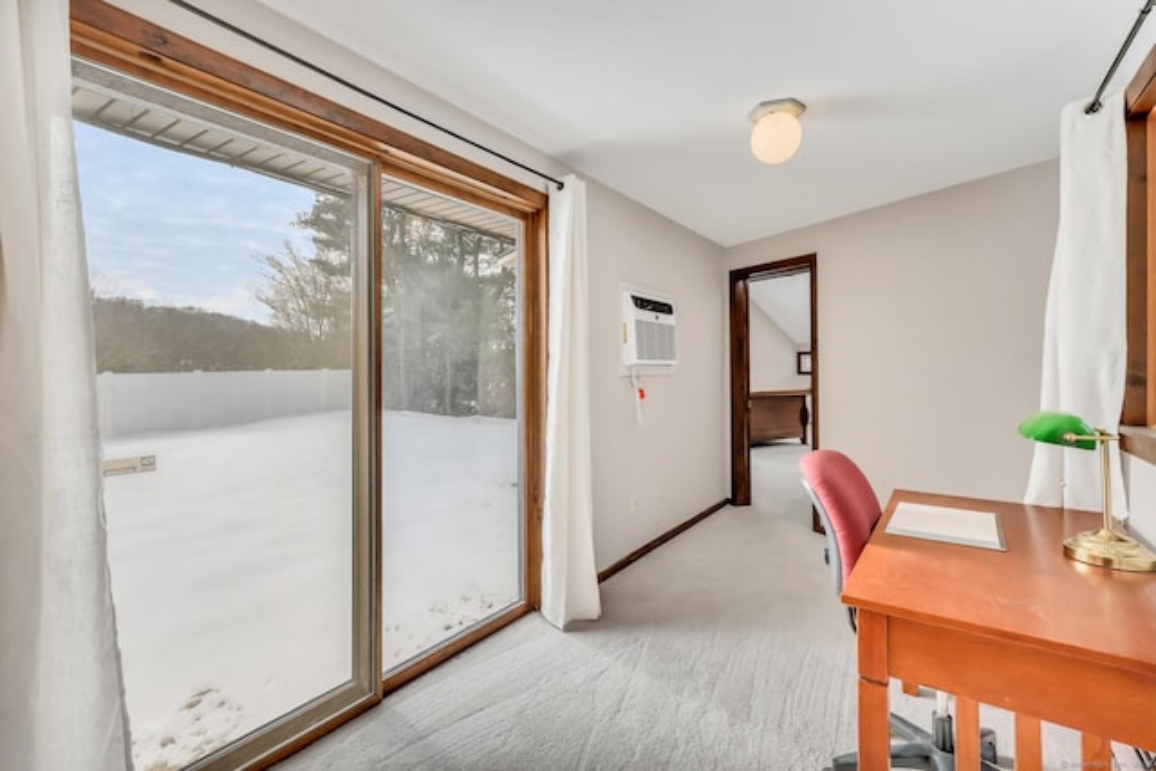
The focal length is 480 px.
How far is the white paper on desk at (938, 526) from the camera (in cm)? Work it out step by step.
Edge pixels: (885, 525), (1003, 542)
True size ~ 36.7 cm
Size in pixels = sqrt((1003 - 885)**2 + (542 - 525)**2) = 119 px
Depth = focal length * true size / size in pixels = 480 * 36.7 / 119 = 148.0 cm
